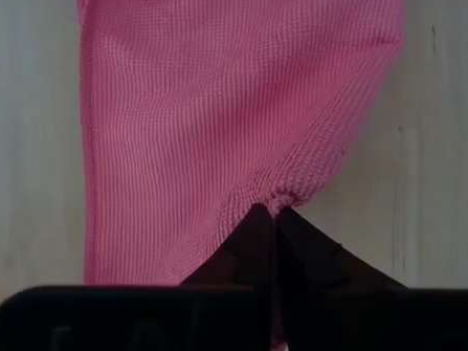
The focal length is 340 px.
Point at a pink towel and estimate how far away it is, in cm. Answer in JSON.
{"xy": [235, 61], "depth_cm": 14.6}
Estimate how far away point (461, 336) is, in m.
0.036
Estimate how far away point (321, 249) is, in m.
0.073
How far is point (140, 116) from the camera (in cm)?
15.4
